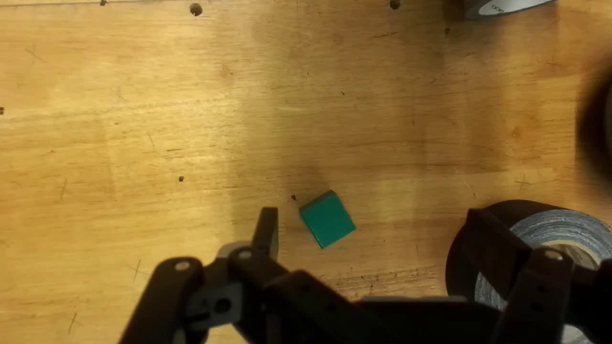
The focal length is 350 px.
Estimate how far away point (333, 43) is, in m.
0.285
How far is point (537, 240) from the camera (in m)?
0.263
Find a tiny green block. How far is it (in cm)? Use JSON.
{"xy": [326, 218], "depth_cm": 27.1}
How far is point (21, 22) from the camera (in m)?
0.265
